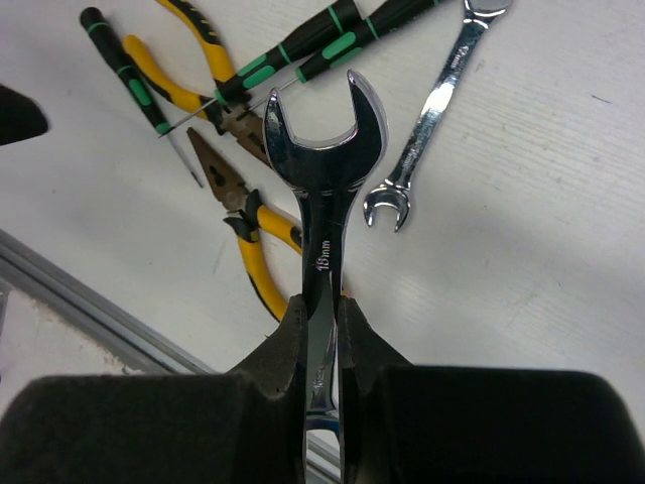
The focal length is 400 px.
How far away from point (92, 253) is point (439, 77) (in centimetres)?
30.0

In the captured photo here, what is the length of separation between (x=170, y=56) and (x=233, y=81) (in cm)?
7.0

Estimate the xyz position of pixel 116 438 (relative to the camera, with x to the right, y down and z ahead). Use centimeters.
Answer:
(-1.7, 1.5, 3.1)

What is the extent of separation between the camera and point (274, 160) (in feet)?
0.379

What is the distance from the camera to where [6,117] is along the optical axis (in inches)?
6.00

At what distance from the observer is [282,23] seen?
246mm

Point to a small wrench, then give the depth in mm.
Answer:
(433, 112), 225 mm

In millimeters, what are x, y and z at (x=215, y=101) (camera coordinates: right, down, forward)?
(-73, -93, 256)

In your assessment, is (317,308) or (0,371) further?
(0,371)

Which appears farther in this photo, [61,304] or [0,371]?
[0,371]

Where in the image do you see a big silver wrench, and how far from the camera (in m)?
[323, 202], 0.122 m

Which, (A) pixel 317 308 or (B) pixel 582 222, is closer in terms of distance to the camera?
(A) pixel 317 308

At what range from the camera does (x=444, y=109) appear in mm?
224

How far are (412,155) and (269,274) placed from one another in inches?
4.91

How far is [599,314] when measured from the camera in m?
0.215

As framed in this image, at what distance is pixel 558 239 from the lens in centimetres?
21.6

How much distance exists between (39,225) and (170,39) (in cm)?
20.5

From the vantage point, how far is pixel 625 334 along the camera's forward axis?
8.38 inches

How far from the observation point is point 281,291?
0.908 feet
